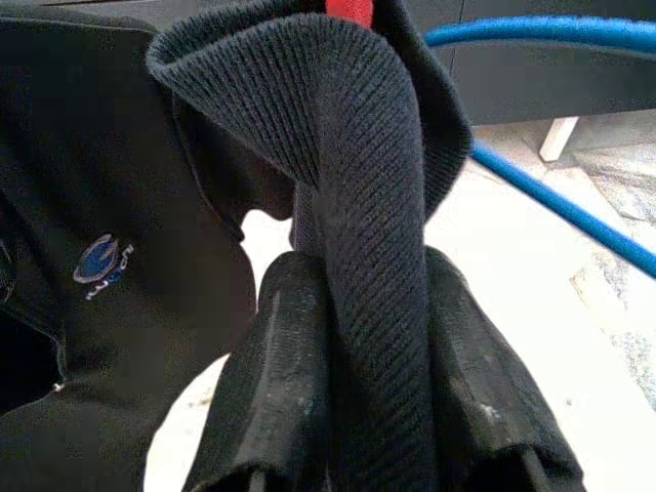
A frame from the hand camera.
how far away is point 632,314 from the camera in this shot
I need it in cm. 86.4 cm
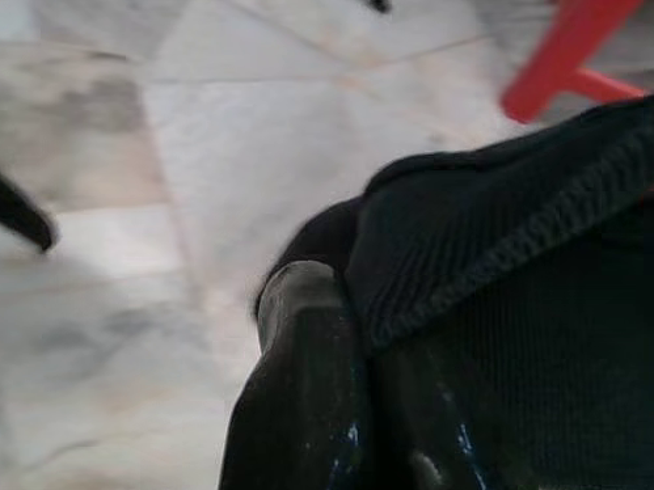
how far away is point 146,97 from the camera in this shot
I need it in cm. 87.2 cm
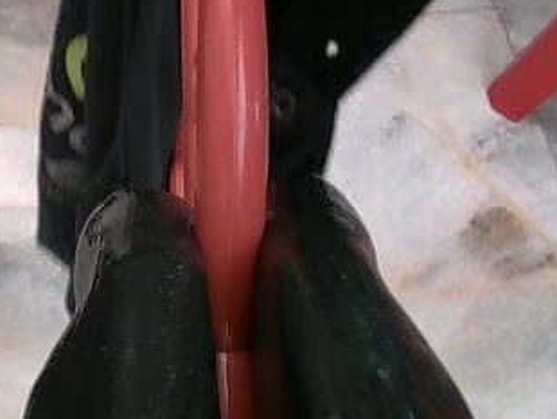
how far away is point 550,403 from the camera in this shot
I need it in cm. 93.1 cm
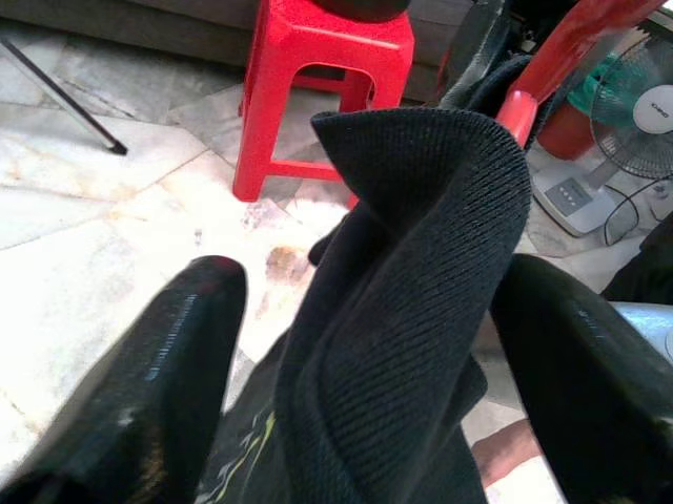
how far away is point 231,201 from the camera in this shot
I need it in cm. 101.1 cm
